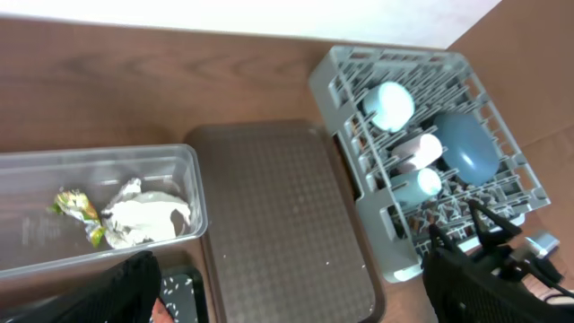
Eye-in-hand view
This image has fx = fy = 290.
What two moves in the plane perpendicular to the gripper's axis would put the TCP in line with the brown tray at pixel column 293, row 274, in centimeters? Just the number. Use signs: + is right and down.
0.8, 31.9

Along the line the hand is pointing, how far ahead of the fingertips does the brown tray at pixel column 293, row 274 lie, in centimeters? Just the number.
29.0

